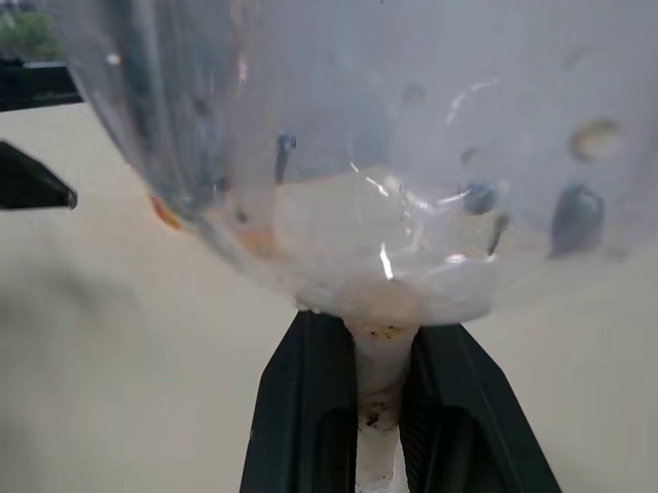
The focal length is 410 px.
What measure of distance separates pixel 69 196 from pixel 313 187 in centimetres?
14.9

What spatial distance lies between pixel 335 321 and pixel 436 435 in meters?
0.024

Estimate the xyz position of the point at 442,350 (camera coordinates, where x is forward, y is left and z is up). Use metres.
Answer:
(0.066, -0.020, -0.016)

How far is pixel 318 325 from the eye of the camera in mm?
69

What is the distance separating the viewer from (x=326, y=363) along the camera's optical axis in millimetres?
63

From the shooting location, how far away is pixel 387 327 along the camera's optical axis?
65 millimetres

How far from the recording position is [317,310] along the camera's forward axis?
0.068 m

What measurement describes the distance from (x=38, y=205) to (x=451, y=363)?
18.0cm

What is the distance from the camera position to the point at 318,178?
2.78 inches

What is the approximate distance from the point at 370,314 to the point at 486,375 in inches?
0.86

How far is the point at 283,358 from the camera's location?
2.62 inches

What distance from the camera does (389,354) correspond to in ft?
0.220

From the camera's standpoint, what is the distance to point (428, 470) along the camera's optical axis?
6.6 cm

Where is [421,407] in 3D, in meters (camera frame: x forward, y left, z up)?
(0.065, -0.016, -0.025)

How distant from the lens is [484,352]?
0.069 meters

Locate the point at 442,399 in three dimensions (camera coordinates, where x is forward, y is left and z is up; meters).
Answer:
(0.060, -0.018, -0.022)
